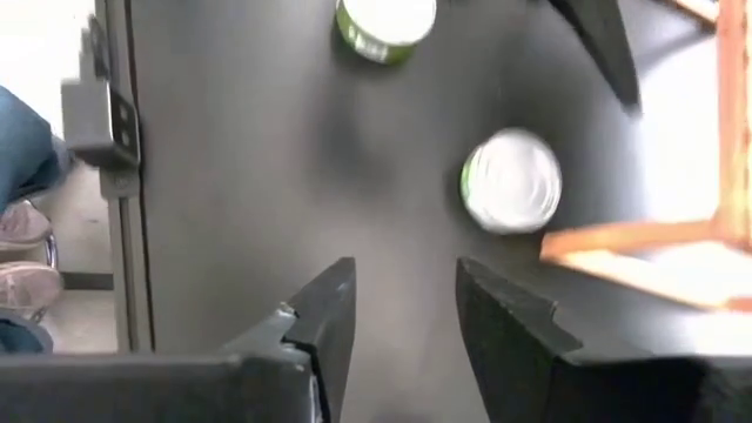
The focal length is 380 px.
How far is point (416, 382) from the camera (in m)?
0.306
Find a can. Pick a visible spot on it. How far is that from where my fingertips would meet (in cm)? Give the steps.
Where the fingertips would meet: at (410, 275), depth: about 10.9 cm
Can: at (510, 180), depth: about 32.6 cm
Forward = object depth - fingertip depth = 32.6 - 10.9 = 21.7 cm
Right of the fingertips: about 10.7 cm
Down from the fingertips: about -4.5 cm
Total distance = sqrt(forward^2 + right^2 + down^2) = sqrt(21.7^2 + 10.7^2 + (-4.5)^2) = 24.6 cm
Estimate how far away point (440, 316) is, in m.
0.322
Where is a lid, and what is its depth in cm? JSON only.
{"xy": [395, 21], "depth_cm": 32.0}
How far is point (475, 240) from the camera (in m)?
0.344
